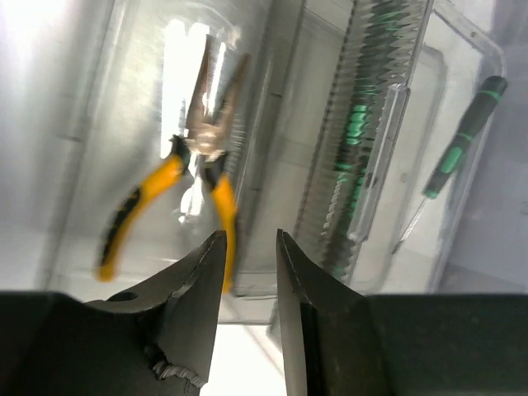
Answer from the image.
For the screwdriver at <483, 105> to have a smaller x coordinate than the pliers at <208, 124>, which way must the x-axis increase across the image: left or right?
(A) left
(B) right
(A) left
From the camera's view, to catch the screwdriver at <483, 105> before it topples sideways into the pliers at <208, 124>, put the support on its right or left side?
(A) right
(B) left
(B) left
